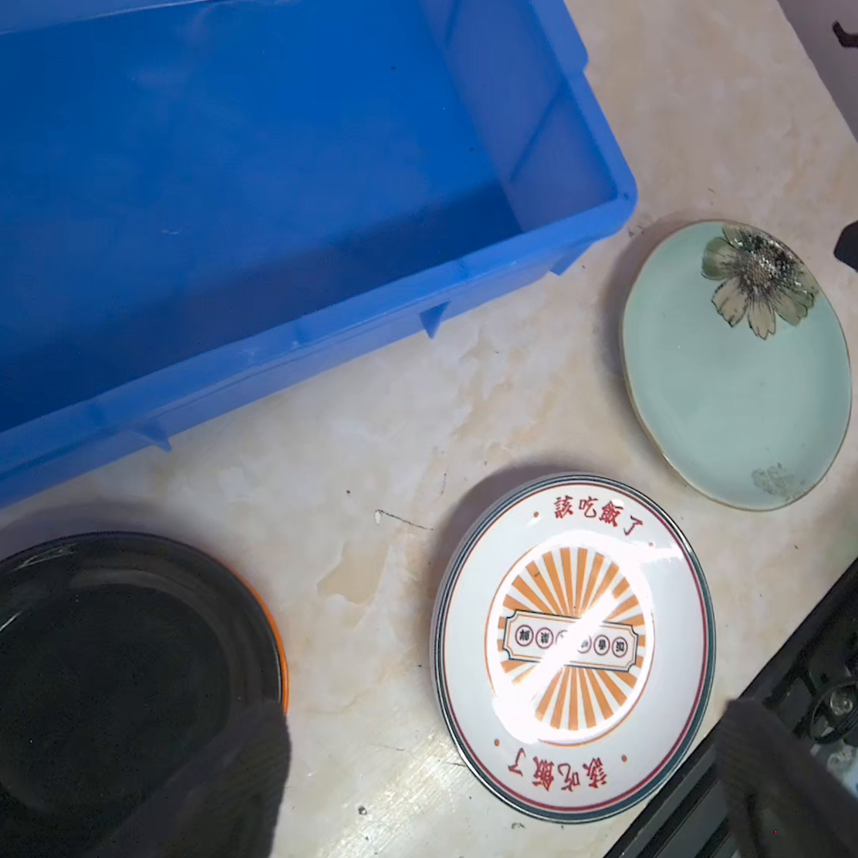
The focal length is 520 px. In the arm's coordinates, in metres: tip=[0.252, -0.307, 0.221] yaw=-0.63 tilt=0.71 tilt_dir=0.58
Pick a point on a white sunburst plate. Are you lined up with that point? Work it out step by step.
White sunburst plate: pixel (574, 625)
Going straight down, the gripper lands at: (380, 613)
Gap right in the image ≈ 0.119 m
Gap up in the image ≈ -0.010 m
Image right, in the arm's axes = (cos(yaw), sin(yaw)) = (cos(-0.63), sin(-0.63)) = (0.808, -0.589)
Image up, in the arm's axes = (-sin(yaw), cos(yaw)) = (0.589, 0.808)
Move = gap right · image right + gap up · image up = 0.119 · (0.808, -0.589) + (-0.010) · (0.589, 0.808) = (0.090, -0.078) m
Target = tip + move = (0.252, -0.307) + (0.090, -0.078) = (0.342, -0.385) m
Length of the move = √(0.090² + (-0.078)²) = 0.119 m
Lined up (within 0.02 m)? 0.119 ≥ 0.02, so no
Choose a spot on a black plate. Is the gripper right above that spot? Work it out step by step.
Black plate: pixel (90, 660)
Going straight down, the gripper lands at: (380, 613)
Gap right in the image ≈ -0.133 m
Gap up in the image ≈ -0.014 m
Image right, in the arm's axes = (cos(yaw), sin(yaw)) = (cos(-0.63), sin(-0.63)) = (0.808, -0.589)
Image up, in the arm's axes = (-sin(yaw), cos(yaw)) = (0.589, 0.808)
Move = gap right · image right + gap up · image up = -0.133 · (0.808, -0.589) + (-0.014) · (0.589, 0.808) = (-0.116, 0.067) m
Target = tip + move = (0.252, -0.307) + (-0.116, 0.067) = (0.136, -0.240) m
Length of the move = √((-0.116)² + 0.067²) = 0.134 m
Lined up (within 0.02 m)? 0.134 ≥ 0.02, so no
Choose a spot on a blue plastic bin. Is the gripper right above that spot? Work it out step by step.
Blue plastic bin: pixel (96, 214)
Going straight down, the gripper lands at: (380, 613)
Gap right in the image ≈ -0.156 m
Gap up in the image ≈ 0.195 m
Image right, in the arm's axes = (cos(yaw), sin(yaw)) = (cos(-0.63), sin(-0.63)) = (0.808, -0.589)
Image up, in the arm's axes = (-sin(yaw), cos(yaw)) = (0.589, 0.808)
Move = gap right · image right + gap up · image up = -0.156 · (0.808, -0.589) + 0.195 · (0.589, 0.808) = (-0.011, 0.249) m
Target = tip + move = (0.252, -0.307) + (-0.011, 0.249) = (0.241, -0.058) m
Length of the move = √((-0.011)² + 0.249²) = 0.249 m
Lined up (within 0.02 m)? 0.249 ≥ 0.02, so no
